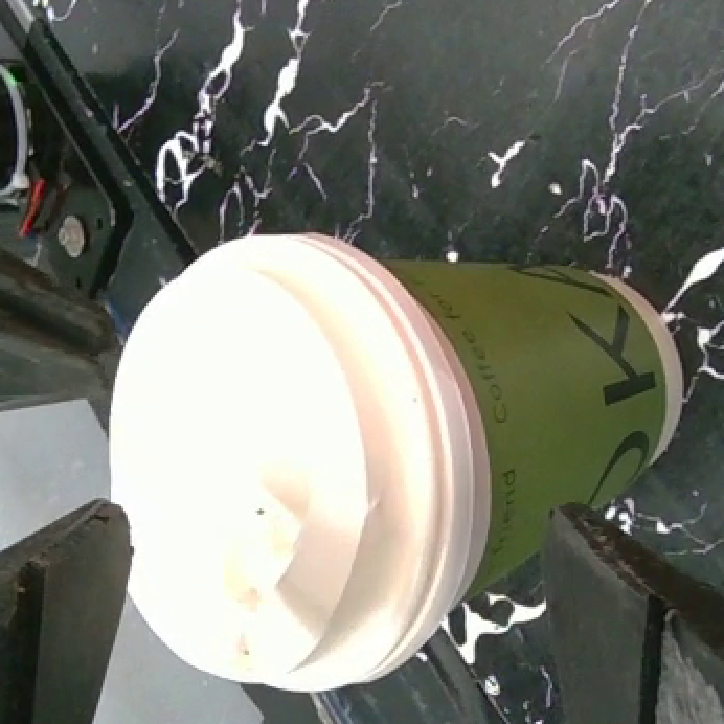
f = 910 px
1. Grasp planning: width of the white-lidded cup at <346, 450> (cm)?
10.8 cm
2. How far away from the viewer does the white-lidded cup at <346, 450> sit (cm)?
15.0 cm
